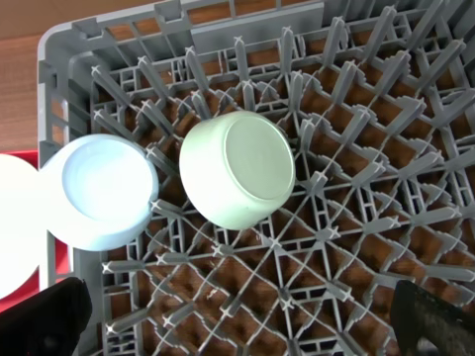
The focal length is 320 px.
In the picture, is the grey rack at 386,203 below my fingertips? no
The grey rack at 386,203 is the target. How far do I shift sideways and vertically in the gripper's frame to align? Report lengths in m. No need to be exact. right 0.16 metres and down 0.10 metres
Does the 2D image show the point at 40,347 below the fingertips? yes
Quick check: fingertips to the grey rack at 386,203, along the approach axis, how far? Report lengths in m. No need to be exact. 0.24 metres
